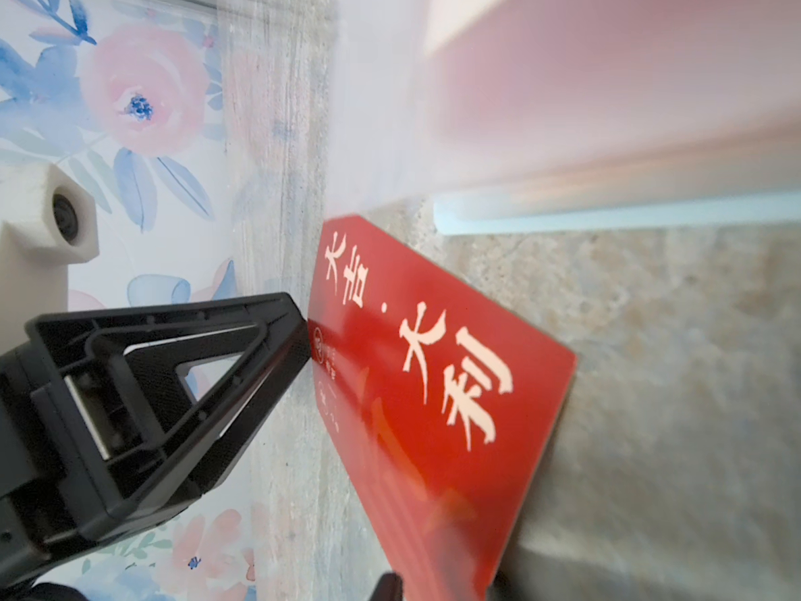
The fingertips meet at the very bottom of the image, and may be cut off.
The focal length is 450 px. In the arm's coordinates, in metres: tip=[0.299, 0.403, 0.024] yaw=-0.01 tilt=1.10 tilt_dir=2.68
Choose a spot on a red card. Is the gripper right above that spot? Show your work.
Red card: at (441, 382)
Going straight down, the gripper lands at: (484, 587)
Offset right in the image ≈ -0.019 m
Offset up in the image ≈ 0.039 m
Image right, in the arm's axes = (cos(yaw), sin(yaw)) = (cos(-0.01), sin(-0.01)) = (1.000, -0.010)
Image up, in the arm's axes = (-sin(yaw), cos(yaw)) = (0.010, 1.000)
Move = offset right × image right + offset up × image up = -0.019 × (1.000, -0.010) + 0.039 × (0.010, 1.000) = (-0.019, 0.039) m
Target = tip + move = (0.299, 0.403) + (-0.019, 0.039) = (0.280, 0.442) m
Distance to move = √((-0.019)² + 0.039²) = 0.043 m
Lined up (within 0.02 m)? 0.043 ≥ 0.02, so no
